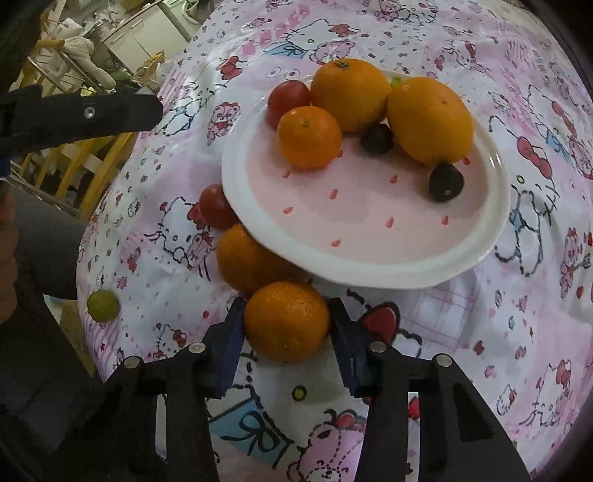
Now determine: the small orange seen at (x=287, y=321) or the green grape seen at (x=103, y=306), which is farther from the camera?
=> The green grape
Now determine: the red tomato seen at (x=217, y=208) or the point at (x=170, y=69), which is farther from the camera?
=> The point at (x=170, y=69)
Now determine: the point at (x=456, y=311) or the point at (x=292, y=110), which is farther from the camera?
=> The point at (x=292, y=110)
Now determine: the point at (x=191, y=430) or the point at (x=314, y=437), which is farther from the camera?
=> The point at (x=314, y=437)
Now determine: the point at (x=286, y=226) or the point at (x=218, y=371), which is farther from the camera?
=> The point at (x=286, y=226)
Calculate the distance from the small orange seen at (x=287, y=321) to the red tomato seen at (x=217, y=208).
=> 87 millimeters
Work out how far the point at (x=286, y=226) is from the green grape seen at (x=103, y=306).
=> 170 millimeters
